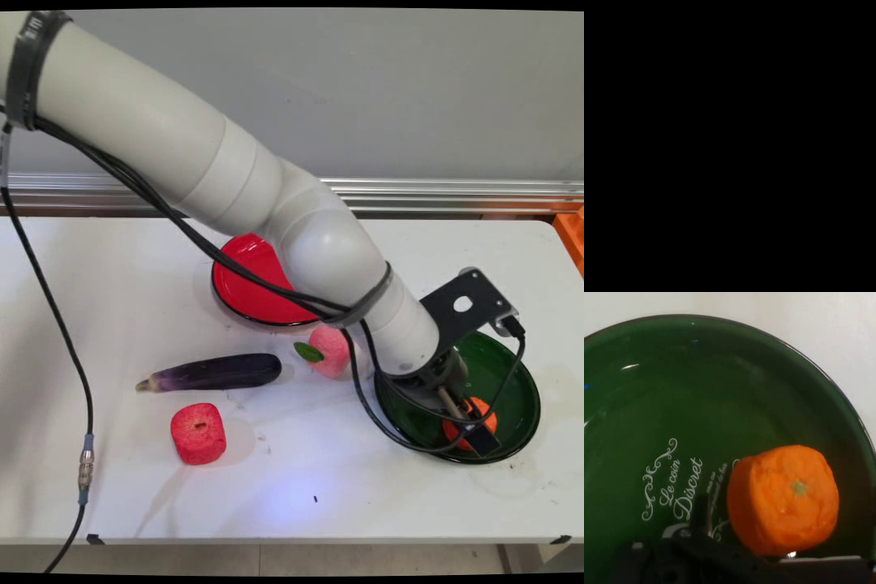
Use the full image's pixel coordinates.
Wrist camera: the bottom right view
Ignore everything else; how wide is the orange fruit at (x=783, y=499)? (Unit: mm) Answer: 65
